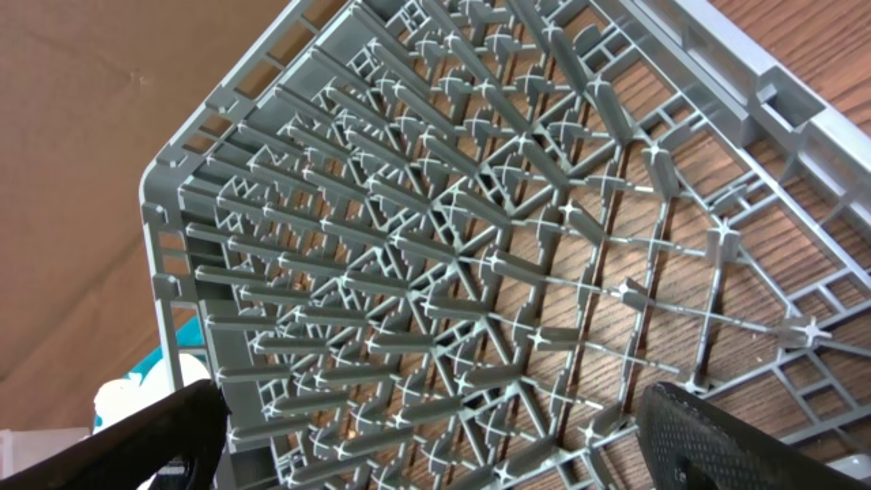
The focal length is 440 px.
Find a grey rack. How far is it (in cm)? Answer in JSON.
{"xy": [379, 253], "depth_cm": 40.3}
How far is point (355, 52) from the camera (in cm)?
45.5
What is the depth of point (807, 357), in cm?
23.6
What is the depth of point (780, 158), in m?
0.259
